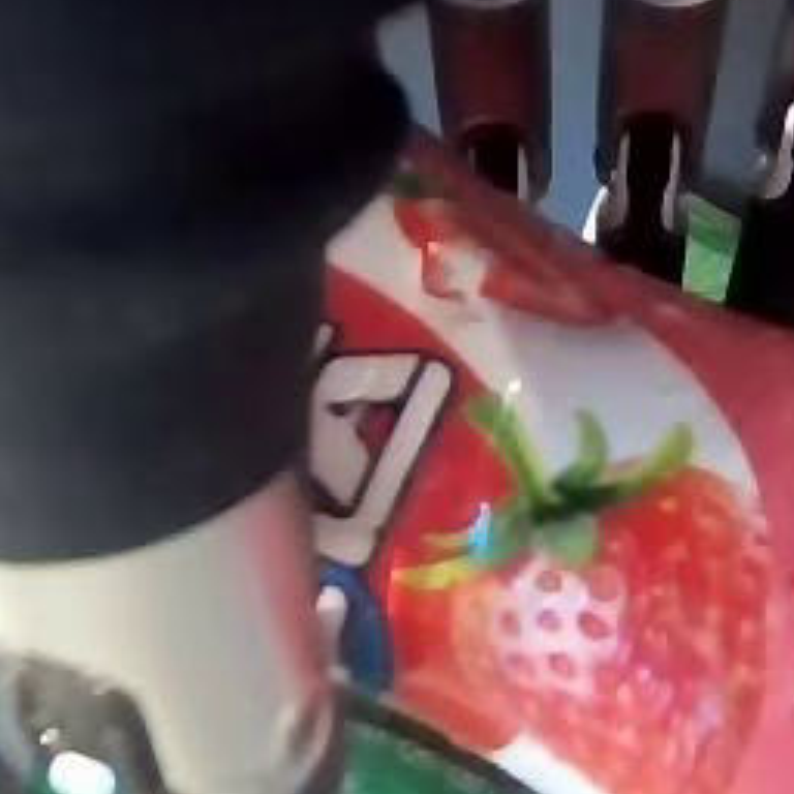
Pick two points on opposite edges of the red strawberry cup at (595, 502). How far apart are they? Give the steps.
True size ≈ 5.1 cm
Edges: (479, 753), (689, 300)
Apparent size = √((689 − 479)² + (753 − 300)²) = 499 px
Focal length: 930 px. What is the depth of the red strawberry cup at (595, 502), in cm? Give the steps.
Distance = focal length × true size ÷ apparent size = 930 × 5.1 ÷ 499 = 9.5 cm
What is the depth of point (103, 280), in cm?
5.1
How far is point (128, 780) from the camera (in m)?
0.074
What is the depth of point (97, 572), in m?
0.065
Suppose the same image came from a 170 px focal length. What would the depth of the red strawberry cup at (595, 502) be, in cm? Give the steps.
Distance = focal length × true size ÷ apparent size = 170 × 5.1 ÷ 499 = 1.7 cm
